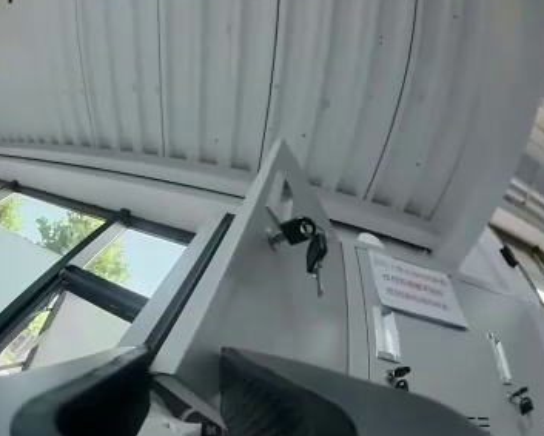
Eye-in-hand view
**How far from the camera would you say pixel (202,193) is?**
4.7 feet

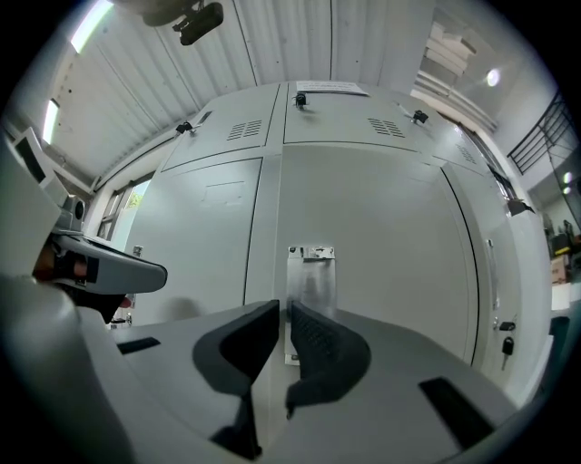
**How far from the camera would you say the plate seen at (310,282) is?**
0.4 feet

